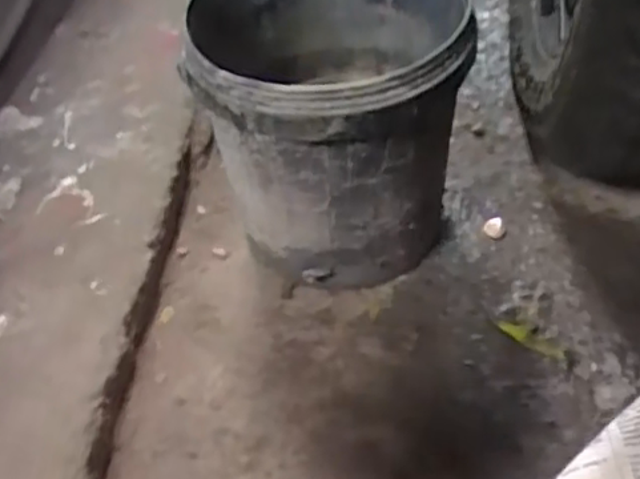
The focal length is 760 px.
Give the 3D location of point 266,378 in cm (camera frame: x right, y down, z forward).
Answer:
(-5.9, 15.4, 85.3)

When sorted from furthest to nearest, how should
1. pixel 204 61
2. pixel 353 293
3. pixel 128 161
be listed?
pixel 128 161
pixel 353 293
pixel 204 61

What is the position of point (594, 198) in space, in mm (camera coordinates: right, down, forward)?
(362, -54, 995)

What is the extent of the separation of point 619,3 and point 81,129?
28.33 inches

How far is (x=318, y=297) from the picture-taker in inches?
35.43

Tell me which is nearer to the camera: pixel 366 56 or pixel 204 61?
pixel 204 61

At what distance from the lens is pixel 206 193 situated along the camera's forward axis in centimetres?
104.5

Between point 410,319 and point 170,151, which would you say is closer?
point 410,319

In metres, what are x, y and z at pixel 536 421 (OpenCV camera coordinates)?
(0.221, 0.185, 0.777)

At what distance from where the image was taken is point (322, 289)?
0.898 metres

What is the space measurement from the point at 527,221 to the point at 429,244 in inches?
6.15

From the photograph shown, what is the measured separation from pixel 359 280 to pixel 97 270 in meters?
0.310

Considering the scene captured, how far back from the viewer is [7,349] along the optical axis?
848mm

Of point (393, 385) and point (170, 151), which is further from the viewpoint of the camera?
point (170, 151)

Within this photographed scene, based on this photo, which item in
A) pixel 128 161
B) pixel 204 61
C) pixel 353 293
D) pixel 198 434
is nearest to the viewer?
pixel 204 61

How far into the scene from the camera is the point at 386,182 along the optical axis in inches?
30.72

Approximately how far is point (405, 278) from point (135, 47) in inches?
22.96

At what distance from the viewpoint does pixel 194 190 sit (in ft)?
3.426

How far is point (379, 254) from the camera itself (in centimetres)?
84.3

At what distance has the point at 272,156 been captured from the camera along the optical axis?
74.7cm

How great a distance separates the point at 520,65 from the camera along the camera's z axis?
103.6 cm

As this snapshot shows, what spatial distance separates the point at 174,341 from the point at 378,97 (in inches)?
15.65

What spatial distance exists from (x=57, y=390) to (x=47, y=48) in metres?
0.661
